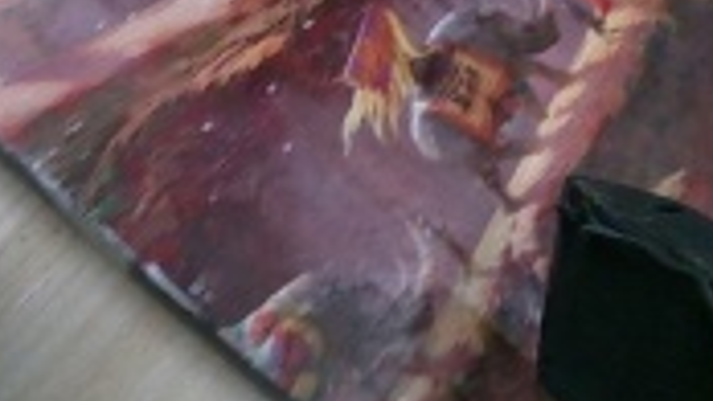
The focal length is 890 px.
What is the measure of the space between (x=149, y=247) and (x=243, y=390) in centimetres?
2.1

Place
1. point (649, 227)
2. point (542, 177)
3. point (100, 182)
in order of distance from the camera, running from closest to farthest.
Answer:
point (649, 227), point (100, 182), point (542, 177)

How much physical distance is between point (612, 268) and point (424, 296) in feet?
0.100

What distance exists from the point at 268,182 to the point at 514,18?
0.048m

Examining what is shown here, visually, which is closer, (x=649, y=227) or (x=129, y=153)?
(x=649, y=227)

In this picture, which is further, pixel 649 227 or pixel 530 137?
pixel 530 137

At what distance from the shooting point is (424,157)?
0.123 meters

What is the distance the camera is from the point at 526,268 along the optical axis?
4.74 inches

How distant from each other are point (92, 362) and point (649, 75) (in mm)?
91

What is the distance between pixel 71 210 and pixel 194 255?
0.64 inches

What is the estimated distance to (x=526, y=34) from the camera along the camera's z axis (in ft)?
0.450

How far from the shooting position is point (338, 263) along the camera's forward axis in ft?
0.366

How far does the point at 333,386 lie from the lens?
10.6 cm

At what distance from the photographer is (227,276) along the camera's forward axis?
0.107 meters

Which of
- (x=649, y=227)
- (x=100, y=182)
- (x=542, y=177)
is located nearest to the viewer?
(x=649, y=227)

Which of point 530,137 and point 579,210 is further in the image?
point 530,137

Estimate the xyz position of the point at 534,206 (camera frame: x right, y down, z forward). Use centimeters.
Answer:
(2.3, 0.1, 12.5)

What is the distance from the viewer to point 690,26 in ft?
0.486

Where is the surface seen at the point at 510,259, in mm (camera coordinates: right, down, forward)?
(19, 8, 120)

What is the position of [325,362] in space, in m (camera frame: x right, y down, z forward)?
(-0.004, 0.019, 0.107)

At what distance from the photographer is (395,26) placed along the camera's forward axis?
13.1 cm

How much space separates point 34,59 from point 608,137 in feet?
0.262

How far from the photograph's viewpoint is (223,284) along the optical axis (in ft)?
0.349
